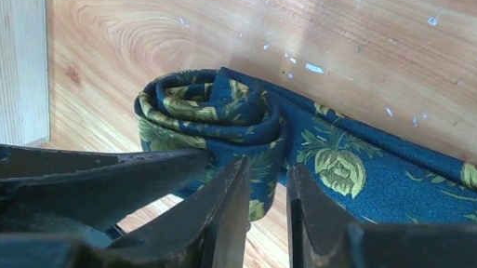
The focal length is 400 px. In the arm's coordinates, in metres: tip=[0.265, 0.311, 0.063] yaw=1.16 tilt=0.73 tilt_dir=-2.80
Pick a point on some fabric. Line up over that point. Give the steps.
Fabric: at (218, 111)
Going straight down, the gripper lands at: (314, 131)
Gap right in the image ≈ -0.031 m
Gap up in the image ≈ 0.013 m
Image right, in the arm's axes = (cos(yaw), sin(yaw)) = (cos(1.16), sin(1.16)) = (0.399, 0.917)
Image up, in the arm's axes = (-sin(yaw), cos(yaw)) = (-0.917, 0.399)
Move = gap right × image right + gap up × image up = -0.031 × (0.399, 0.917) + 0.013 × (-0.917, 0.399) = (-0.024, -0.023) m
Target = tip + move = (0.265, 0.311) + (-0.024, -0.023) = (0.241, 0.288) m
Length of the move = √((-0.024)² + (-0.023)²) = 0.033 m
Already lined up (within 0.02 m)? 0.033 ≥ 0.02, so no
